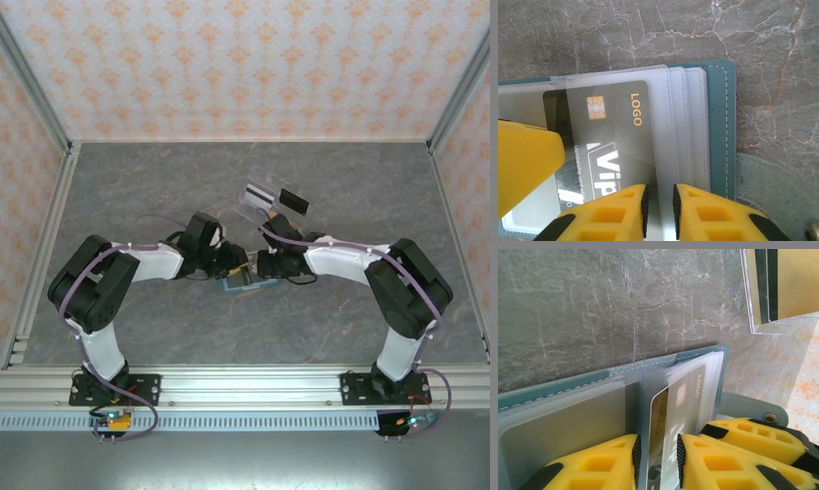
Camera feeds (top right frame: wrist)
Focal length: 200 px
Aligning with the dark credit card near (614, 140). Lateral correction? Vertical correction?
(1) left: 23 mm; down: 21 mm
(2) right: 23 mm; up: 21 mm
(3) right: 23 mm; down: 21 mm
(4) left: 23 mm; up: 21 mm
(4)

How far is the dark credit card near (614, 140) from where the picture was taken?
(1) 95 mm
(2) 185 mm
(1)

